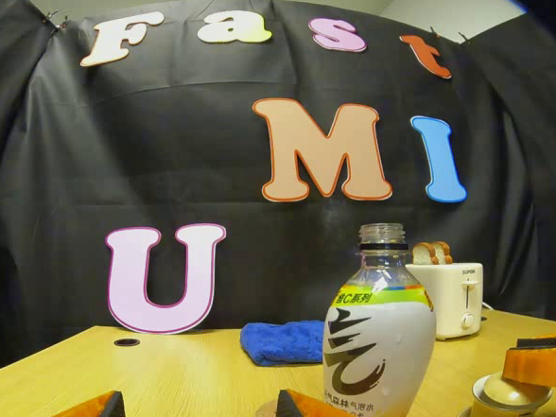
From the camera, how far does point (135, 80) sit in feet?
2.537

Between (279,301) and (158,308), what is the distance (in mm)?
288

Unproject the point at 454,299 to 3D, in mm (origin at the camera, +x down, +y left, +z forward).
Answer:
(168, -353, 491)

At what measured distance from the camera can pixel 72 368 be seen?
0.317 m

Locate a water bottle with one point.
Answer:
(377, 334)

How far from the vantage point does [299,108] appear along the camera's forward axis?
2.616ft

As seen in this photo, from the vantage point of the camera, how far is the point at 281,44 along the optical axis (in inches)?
34.99

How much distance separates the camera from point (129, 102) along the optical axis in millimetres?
749

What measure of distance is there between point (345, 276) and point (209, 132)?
0.531 meters

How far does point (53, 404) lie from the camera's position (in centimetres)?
19.8

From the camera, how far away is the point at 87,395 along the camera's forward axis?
24.1 centimetres

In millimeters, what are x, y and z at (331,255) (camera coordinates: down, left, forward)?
(125, -133, 723)

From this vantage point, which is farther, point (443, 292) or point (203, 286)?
point (203, 286)

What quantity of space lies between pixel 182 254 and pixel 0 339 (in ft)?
1.900

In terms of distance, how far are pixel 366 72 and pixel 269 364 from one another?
981 mm

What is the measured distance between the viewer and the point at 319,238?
2.381ft

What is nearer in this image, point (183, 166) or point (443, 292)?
point (443, 292)
